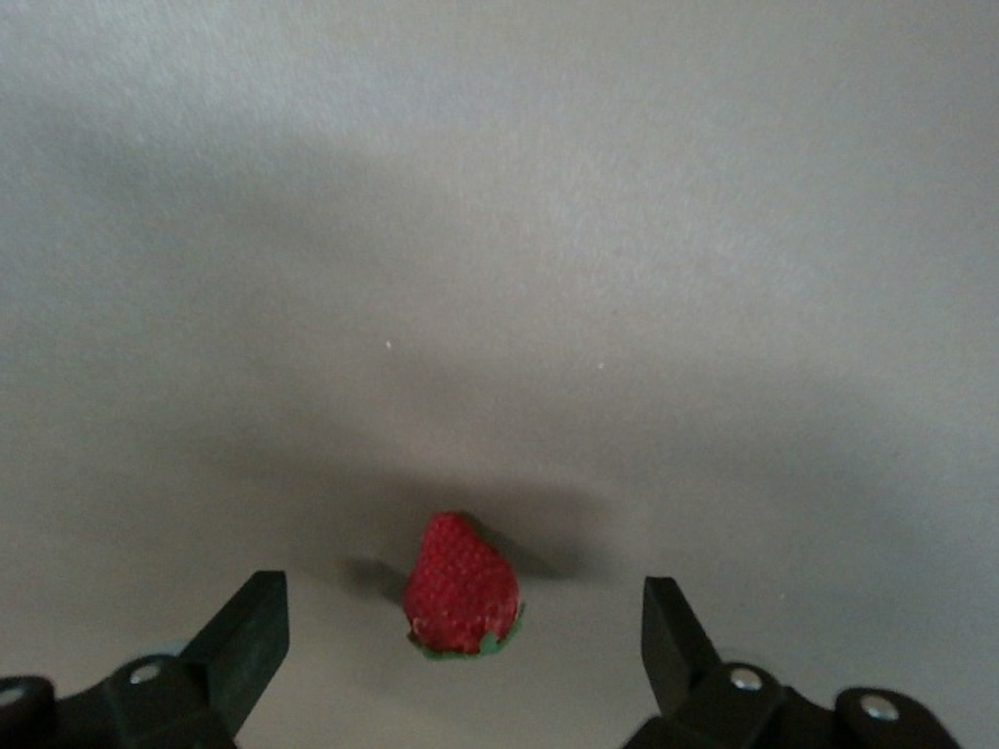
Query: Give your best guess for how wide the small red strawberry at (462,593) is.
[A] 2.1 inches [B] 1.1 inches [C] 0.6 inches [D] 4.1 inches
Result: [B]
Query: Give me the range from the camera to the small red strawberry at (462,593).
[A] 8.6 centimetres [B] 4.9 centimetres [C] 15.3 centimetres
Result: [C]
